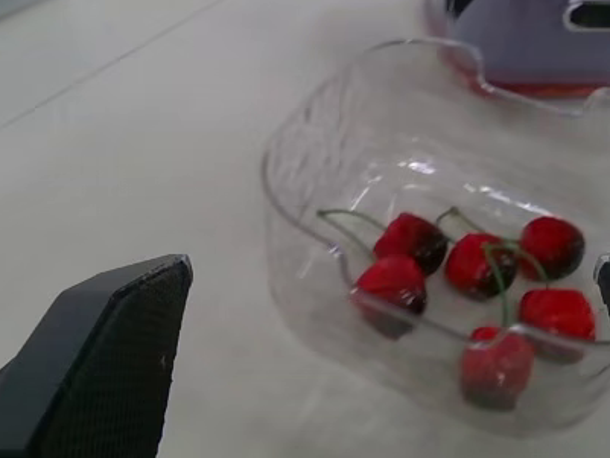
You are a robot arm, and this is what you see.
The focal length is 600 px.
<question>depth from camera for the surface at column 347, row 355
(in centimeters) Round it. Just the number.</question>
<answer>24</answer>
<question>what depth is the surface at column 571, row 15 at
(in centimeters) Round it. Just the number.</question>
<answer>33</answer>
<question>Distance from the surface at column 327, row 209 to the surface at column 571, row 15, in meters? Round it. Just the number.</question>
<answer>0.18</answer>
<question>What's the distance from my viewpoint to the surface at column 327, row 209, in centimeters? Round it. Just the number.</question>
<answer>30</answer>
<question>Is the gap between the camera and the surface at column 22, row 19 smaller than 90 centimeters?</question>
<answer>yes</answer>
